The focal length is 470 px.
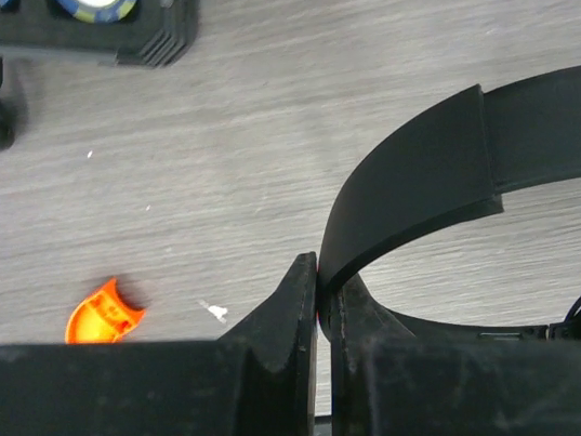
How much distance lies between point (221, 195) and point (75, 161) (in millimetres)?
89

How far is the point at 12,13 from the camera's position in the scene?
0.214 metres

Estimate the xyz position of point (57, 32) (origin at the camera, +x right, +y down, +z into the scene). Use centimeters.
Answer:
(-10.3, -8.3, 21.5)

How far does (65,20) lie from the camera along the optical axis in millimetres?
213

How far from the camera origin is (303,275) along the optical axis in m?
0.119

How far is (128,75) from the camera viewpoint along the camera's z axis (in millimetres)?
269

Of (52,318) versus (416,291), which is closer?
(416,291)

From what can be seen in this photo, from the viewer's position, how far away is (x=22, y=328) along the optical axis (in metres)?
0.338

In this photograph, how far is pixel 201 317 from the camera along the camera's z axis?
1.068ft

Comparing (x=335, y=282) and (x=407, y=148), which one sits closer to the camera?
(x=407, y=148)

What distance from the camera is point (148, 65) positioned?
0.716ft

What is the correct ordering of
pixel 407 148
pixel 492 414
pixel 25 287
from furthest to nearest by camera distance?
pixel 25 287 → pixel 407 148 → pixel 492 414

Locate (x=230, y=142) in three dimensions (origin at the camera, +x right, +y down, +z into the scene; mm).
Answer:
(-34, -45, 279)

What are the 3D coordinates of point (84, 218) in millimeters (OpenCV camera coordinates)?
(-128, 0, 304)

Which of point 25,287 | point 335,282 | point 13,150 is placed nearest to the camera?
point 335,282

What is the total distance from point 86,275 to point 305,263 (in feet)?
0.772

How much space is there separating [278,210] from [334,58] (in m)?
0.096

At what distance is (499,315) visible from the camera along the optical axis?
309 millimetres

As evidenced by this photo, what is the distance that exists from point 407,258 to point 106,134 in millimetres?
199

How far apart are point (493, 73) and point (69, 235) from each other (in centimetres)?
27.6

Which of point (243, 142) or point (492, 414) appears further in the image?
point (243, 142)

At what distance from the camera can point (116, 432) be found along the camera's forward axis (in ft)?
0.103

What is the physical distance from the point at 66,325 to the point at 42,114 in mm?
144
